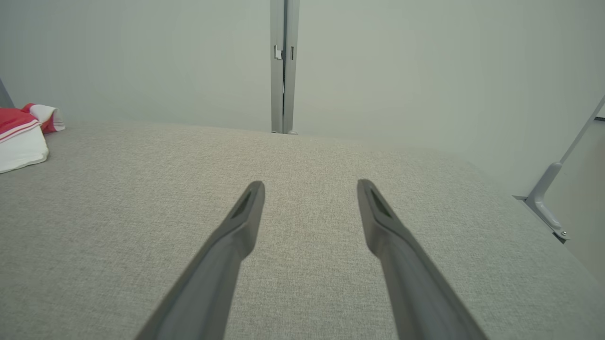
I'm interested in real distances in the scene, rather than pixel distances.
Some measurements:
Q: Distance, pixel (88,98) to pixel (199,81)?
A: 16.2 inches
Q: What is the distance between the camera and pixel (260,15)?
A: 25.0 inches
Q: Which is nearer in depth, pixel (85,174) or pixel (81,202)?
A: pixel (81,202)
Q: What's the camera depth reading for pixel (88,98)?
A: 30.5 inches
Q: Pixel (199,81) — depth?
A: 28.9 inches
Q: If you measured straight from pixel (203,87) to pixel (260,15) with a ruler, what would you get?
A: 11.0 inches
